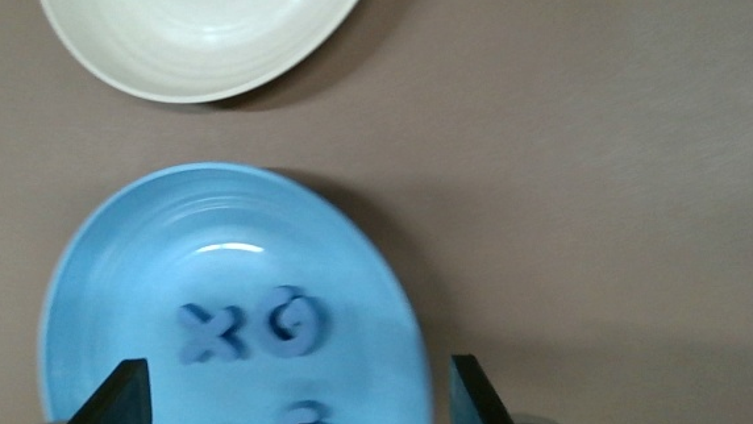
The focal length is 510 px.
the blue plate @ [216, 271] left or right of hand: Left
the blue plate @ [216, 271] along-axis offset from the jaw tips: 0.09 meters
